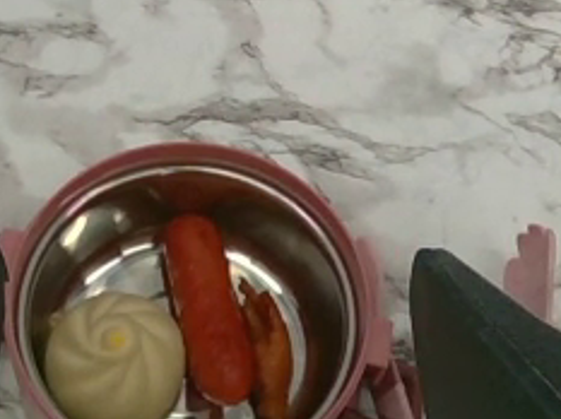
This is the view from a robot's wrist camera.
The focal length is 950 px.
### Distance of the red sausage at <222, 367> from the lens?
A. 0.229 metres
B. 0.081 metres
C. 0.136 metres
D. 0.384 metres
D

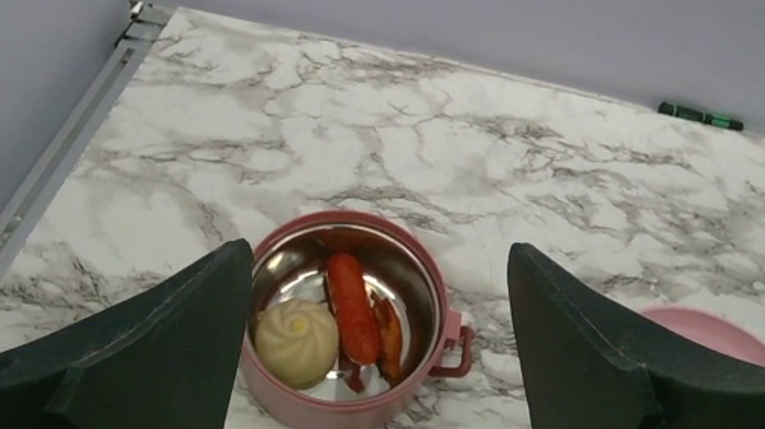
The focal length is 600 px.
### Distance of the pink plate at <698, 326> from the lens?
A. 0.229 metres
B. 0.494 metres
B

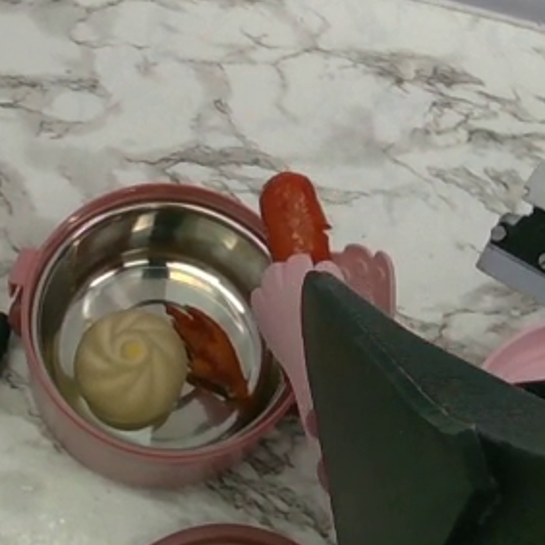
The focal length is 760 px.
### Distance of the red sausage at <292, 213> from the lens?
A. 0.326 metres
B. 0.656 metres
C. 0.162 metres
A

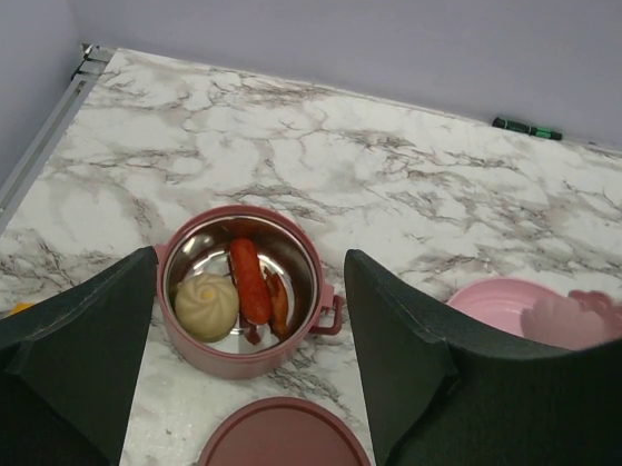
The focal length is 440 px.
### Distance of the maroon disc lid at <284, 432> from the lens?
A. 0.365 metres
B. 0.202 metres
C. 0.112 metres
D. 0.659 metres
A

